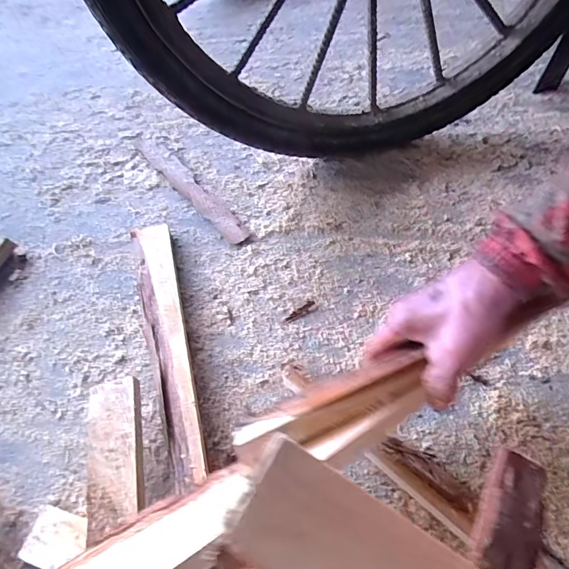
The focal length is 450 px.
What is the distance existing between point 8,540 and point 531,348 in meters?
0.530

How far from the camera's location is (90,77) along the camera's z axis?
0.876m

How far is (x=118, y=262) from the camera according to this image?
1.962 feet

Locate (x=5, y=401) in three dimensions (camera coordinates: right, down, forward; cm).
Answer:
(-29.8, 12.5, 48.0)

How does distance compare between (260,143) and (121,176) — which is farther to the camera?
(121,176)

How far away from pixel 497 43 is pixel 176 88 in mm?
438

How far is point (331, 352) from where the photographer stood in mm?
492

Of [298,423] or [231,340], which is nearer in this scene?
[298,423]

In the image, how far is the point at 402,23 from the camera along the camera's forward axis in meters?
0.941

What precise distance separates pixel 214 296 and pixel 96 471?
236 mm

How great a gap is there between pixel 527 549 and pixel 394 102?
1.920 ft

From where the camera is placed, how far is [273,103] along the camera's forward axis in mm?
602

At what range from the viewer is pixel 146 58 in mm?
513

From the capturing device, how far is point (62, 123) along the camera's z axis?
2.634ft

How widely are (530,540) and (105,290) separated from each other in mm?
506

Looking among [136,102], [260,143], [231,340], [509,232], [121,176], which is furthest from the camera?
[136,102]

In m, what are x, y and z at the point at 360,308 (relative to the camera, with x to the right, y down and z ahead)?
(0.089, 0.028, 0.528)

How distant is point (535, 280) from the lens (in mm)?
318

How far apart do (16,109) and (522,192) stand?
34.47 inches

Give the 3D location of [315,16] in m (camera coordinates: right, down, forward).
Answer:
(0.068, -0.593, 0.991)

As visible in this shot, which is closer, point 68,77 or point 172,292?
point 172,292

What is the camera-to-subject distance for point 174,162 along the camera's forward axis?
71.1 centimetres

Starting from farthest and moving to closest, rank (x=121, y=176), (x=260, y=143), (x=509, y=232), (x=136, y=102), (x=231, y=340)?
(x=136, y=102), (x=121, y=176), (x=260, y=143), (x=231, y=340), (x=509, y=232)
